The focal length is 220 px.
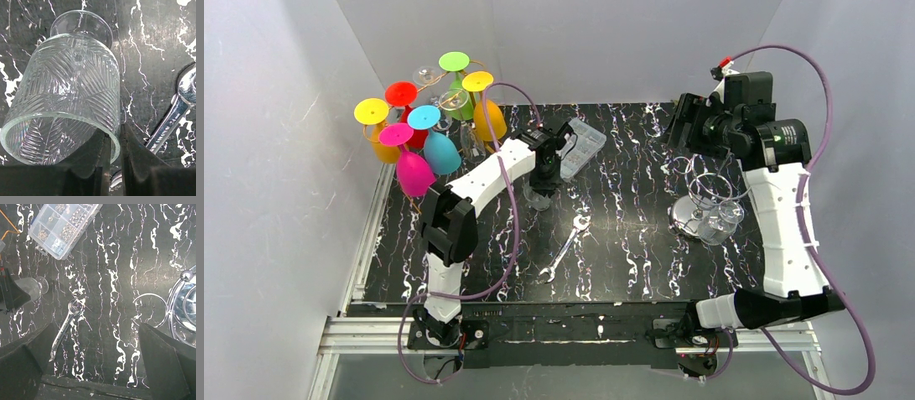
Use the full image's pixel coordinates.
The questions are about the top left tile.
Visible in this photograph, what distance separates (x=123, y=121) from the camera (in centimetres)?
26.9

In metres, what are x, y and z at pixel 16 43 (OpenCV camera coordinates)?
(-0.078, -0.052, 0.222)

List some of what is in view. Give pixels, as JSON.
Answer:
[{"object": "held glass", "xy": [69, 88]}, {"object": "clear cut-glass wine glass", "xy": [64, 103]}]

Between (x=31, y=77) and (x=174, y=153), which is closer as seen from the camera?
(x=31, y=77)

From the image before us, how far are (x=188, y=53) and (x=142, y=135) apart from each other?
0.387 feet

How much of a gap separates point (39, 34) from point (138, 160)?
17.3 cm

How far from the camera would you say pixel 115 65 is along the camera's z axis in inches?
5.96

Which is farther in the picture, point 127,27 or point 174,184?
point 127,27

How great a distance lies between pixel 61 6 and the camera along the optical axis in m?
0.201

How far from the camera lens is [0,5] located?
8.02 inches

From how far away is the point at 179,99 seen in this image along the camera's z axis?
0.806 feet

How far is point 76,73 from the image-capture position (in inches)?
4.84

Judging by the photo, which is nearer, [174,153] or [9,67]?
[9,67]

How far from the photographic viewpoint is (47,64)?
129mm

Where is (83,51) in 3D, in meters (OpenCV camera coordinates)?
(-0.009, -0.028, 0.135)

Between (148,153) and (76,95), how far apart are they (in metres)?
0.046

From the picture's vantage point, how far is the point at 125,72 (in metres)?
0.233

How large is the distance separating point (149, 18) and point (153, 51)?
0.109ft
